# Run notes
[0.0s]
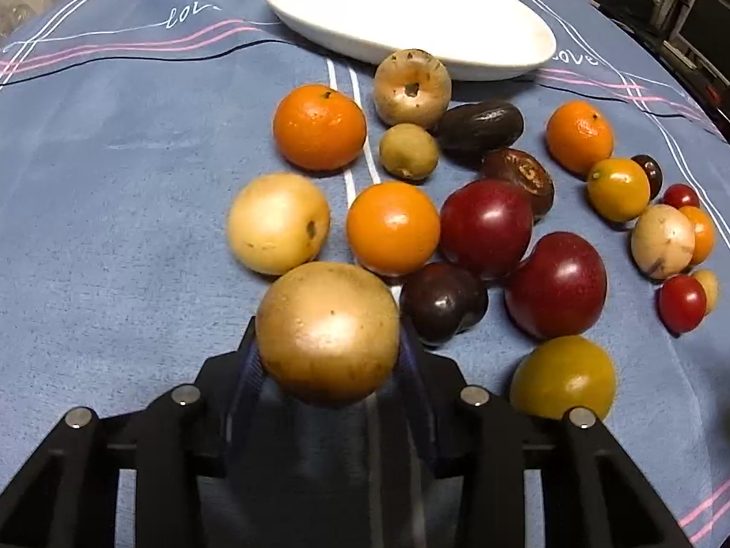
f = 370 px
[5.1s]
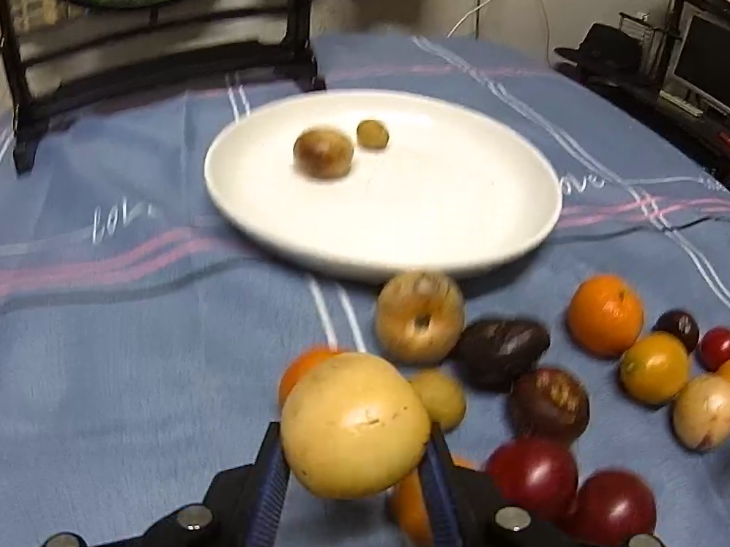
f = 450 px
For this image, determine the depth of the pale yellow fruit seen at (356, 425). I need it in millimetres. The camera's distance to the pale yellow fruit seen at (356, 425) comes out to 98 mm.
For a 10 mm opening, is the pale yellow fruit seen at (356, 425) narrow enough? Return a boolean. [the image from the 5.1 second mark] False
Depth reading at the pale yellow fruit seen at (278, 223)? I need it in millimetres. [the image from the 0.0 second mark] The pale yellow fruit seen at (278, 223) sits 125 mm from the camera.
